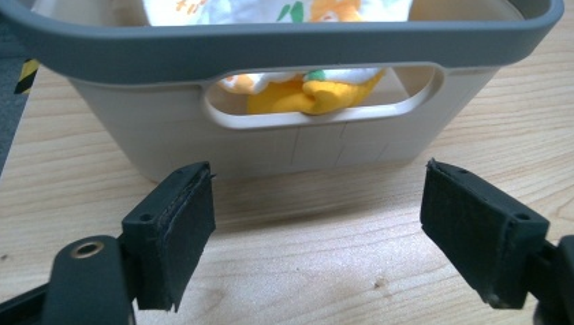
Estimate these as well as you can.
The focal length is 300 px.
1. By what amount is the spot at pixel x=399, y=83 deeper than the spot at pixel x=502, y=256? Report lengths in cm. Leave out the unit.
14.2
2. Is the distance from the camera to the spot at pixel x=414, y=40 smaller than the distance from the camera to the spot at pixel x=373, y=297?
Yes.
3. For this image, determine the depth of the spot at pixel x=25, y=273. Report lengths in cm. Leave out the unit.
12.4
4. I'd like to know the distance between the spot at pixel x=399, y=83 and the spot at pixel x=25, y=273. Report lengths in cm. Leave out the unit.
23.2
